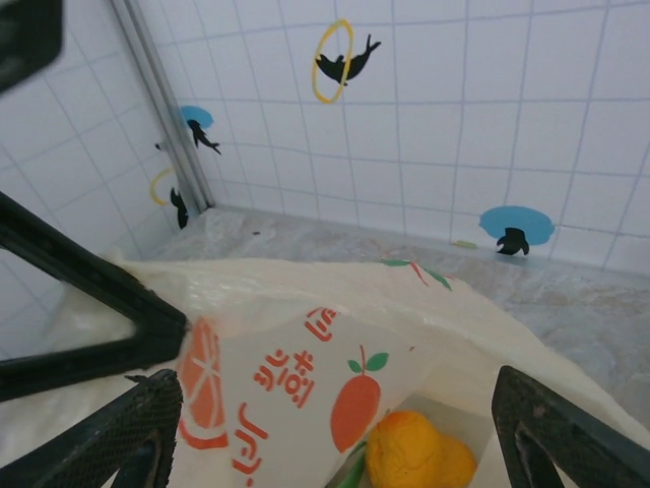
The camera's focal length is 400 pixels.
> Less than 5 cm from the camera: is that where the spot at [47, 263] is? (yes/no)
no
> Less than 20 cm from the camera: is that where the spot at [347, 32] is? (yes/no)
no
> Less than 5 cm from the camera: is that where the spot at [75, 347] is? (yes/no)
no
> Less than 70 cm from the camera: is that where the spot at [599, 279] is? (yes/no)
yes
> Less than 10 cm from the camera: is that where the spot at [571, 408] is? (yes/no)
yes
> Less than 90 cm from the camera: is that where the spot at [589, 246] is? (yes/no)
yes
